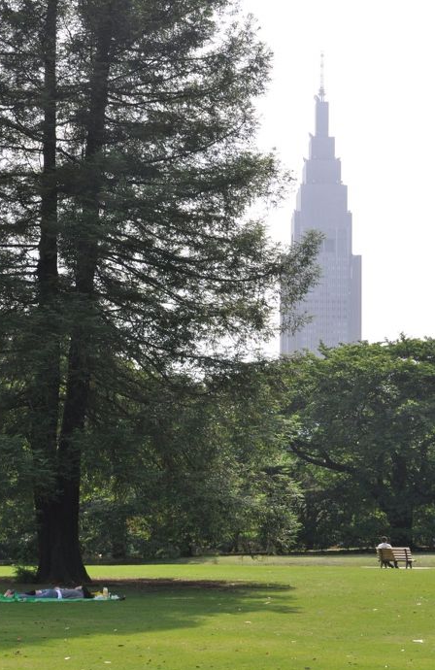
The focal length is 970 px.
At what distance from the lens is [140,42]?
1059 inches

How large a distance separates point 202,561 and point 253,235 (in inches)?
785

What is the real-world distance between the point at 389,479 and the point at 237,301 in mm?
28943

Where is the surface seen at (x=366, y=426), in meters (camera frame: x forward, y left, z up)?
(53.38, -8.16, -5.02)

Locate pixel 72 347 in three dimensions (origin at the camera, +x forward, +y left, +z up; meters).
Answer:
(24.27, 3.62, -0.30)

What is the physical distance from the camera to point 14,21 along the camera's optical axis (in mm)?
25630

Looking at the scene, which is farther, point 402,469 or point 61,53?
point 402,469

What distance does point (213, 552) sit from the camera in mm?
52027

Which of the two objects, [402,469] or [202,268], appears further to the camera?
[402,469]

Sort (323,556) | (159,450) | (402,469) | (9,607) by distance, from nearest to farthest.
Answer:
1. (9,607)
2. (159,450)
3. (323,556)
4. (402,469)

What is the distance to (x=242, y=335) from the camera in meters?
27.3

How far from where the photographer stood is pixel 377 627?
14.6 m

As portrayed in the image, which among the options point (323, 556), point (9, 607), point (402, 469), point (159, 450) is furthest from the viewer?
point (402, 469)

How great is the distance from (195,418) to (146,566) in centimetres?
1460

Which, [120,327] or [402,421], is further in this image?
[402,421]

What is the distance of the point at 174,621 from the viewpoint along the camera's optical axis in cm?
1603

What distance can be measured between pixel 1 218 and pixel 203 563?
1959cm

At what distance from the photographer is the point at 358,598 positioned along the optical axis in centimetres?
1946

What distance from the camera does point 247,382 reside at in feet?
87.9

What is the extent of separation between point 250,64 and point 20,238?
8.01m

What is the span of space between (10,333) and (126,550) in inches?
926

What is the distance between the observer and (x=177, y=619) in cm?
1638

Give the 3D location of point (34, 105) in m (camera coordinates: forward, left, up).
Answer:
(25.85, 4.87, 6.11)
